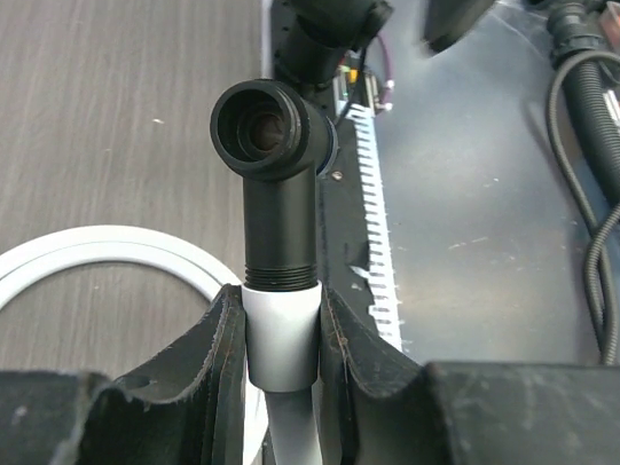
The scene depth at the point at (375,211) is 452 mm.
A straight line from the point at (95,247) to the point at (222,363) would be 278 mm long.
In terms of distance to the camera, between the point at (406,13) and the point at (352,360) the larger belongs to the point at (406,13).
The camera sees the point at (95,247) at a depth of 323 mm.
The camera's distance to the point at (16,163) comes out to 336 mm.
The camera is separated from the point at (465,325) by 435 mm.
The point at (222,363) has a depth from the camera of 84 mm.
